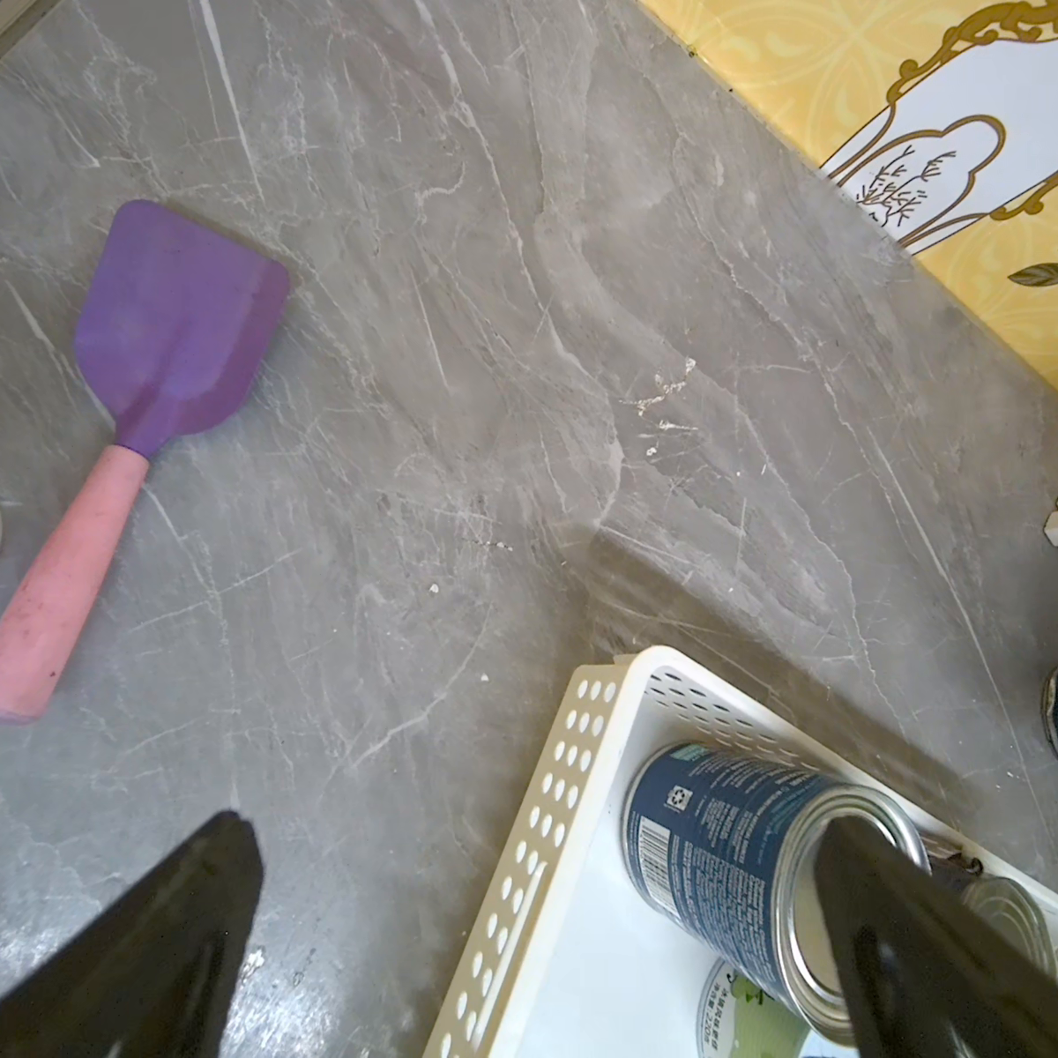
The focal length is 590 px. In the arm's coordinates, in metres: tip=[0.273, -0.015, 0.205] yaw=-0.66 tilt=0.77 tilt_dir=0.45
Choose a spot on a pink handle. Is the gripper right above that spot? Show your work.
Pink handle: at (61, 583)
Spot straight below the gripper: (360, 715)
Offset right in the picture: about -0.115 m
Offset up in the picture: about 0.052 m
Picture right, in the arm's axes = (cos(yaw), sin(yaw)) = (cos(-0.66), sin(-0.66)) = (0.790, -0.613)
Picture up, in the arm's axes = (-sin(yaw), cos(yaw)) = (0.613, 0.790)
Move = offset right * picture right + offset up * picture up = -0.115 * (0.790, -0.613) + 0.052 * (0.613, 0.790) = (-0.059, 0.112) m
Goal = tip + move = (0.273, -0.015) + (-0.059, 0.112) = (0.214, 0.097) m
Distance to move = sqrt((-0.059)^2 + 0.112^2) = 0.127 m
Lined up (within 0.02 m)? 0.127 >= 0.02, so no
